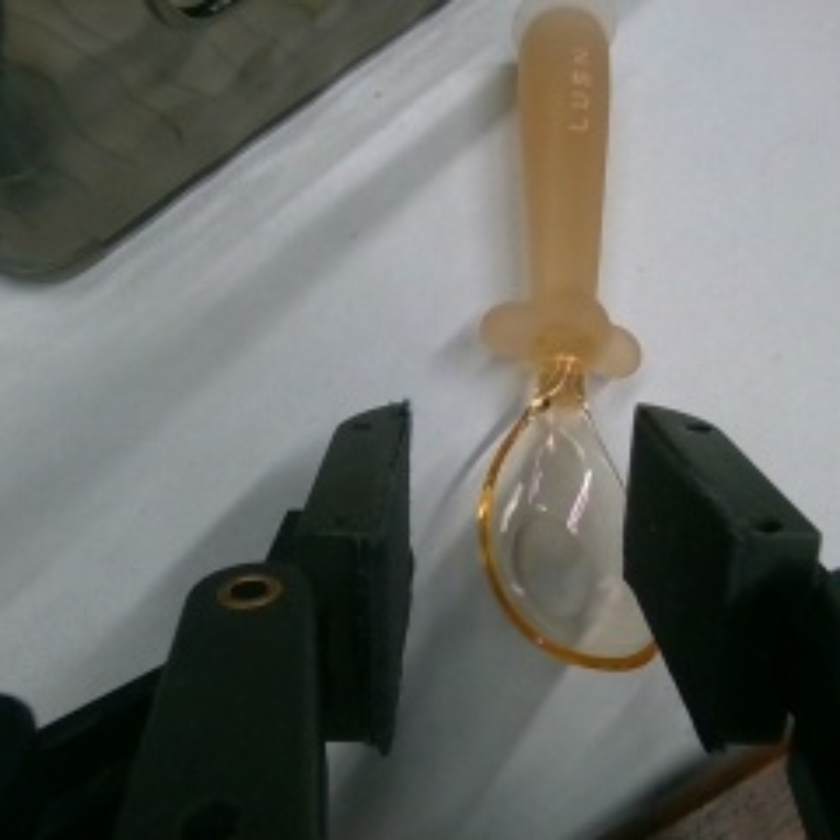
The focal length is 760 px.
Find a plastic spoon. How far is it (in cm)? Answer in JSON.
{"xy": [551, 512], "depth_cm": 10.4}
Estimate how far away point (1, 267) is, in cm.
11.9
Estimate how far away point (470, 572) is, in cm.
11.2
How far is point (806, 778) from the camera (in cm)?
6.6
